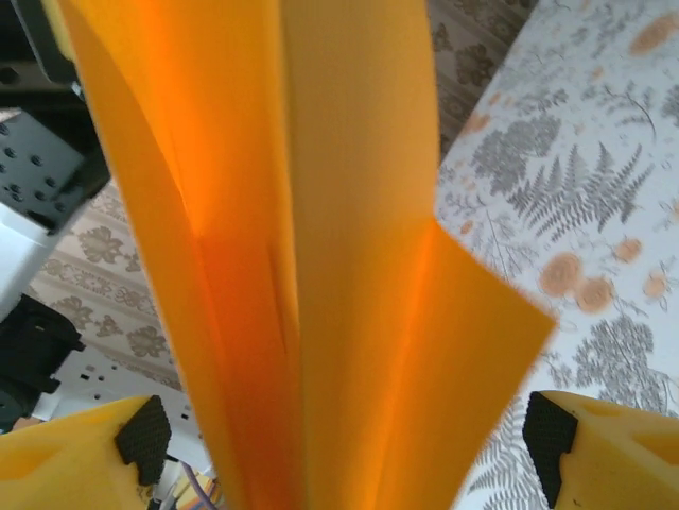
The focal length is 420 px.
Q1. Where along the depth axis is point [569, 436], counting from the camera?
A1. From the lens, point [569, 436] is about 73 millimetres away.

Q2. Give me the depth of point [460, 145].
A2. The distance from the camera to point [460, 145] is 636 millimetres.

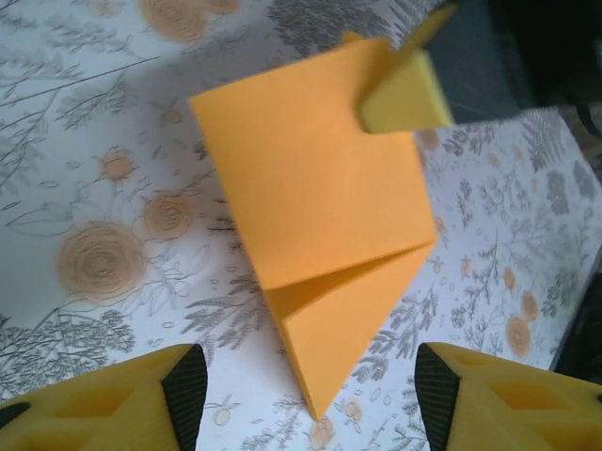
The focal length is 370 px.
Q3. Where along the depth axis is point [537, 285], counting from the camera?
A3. From the lens, point [537, 285] is about 389 millimetres away.

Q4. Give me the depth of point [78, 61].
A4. The distance from the camera to point [78, 61] is 207 millimetres.

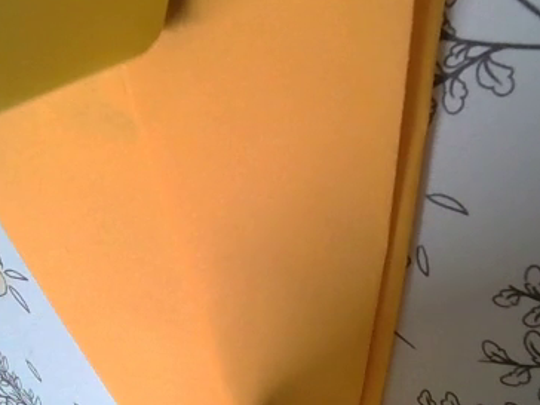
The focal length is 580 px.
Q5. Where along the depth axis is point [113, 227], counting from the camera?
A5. From the lens, point [113, 227] is about 95 millimetres away.

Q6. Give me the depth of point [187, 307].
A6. The distance from the camera to point [187, 307] is 91 millimetres.

